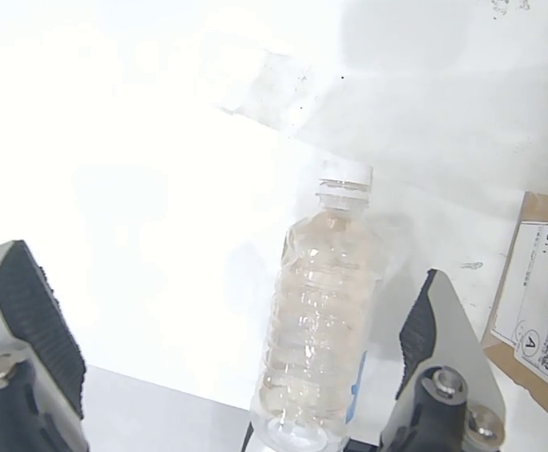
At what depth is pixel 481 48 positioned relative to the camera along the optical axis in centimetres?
25.5

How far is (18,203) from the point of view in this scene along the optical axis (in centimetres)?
28.6

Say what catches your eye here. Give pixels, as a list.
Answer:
- clear bottle (322, 316)

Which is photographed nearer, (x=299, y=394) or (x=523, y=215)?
(x=299, y=394)

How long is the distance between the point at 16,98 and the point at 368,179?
0.876 feet

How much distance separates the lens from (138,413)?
0.951 m

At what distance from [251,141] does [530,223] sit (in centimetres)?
18.6

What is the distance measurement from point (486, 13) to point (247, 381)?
0.970 ft

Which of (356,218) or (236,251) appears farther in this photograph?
(236,251)

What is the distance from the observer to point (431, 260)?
0.890 feet

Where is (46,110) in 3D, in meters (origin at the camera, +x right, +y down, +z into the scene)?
(-0.172, -0.089, 0.277)

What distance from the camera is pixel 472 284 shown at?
272 millimetres

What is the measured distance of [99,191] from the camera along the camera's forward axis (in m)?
0.280

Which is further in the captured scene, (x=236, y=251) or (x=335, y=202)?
(x=236, y=251)

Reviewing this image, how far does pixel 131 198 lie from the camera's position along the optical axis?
0.916ft

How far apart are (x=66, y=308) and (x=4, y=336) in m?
0.238

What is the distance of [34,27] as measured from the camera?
0.271 metres

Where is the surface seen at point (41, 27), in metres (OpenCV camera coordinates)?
(-0.172, -0.148, 0.270)
